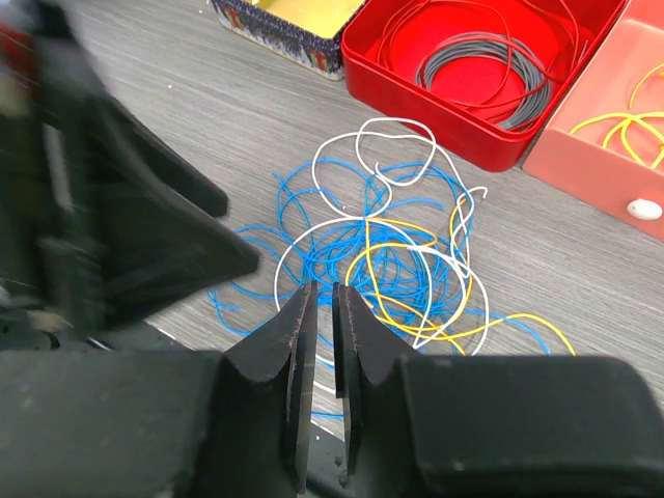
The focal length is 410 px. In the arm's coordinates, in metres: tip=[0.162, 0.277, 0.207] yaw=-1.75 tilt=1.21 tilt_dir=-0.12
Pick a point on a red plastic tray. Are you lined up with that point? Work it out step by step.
Red plastic tray: at (469, 80)
Where the gripper would land if lowered vertically: (366, 347)
Error right in the image ~ 0.106 m
Error up in the image ~ 0.248 m
Image right, in the arm's axes = (cos(yaw), sin(yaw)) = (cos(-1.75), sin(-1.75)) = (-0.178, -0.984)
Image up, in the arm's axes = (-sin(yaw), cos(yaw)) = (0.984, -0.178)
Move = error right * image right + error up * image up = 0.106 * (-0.178, -0.984) + 0.248 * (0.984, -0.178) = (0.225, -0.148) m
Goal = tip + move = (0.162, 0.277) + (0.225, -0.148) = (0.387, 0.129) m
Distance to move = sqrt(0.225**2 + (-0.148)**2) = 0.269 m
Lined up (within 0.02 m)? 0.269 >= 0.02, so no
